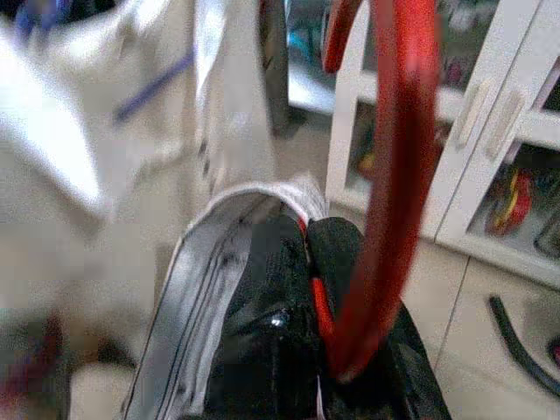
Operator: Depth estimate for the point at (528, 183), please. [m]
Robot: around 0.886 m
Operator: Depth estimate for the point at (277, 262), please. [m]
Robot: around 0.068 m
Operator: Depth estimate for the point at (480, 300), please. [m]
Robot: around 0.922 m
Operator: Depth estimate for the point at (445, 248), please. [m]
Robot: around 1.037 m
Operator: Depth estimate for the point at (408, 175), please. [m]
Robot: around 0.062 m
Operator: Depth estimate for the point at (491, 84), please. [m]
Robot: around 0.701 m
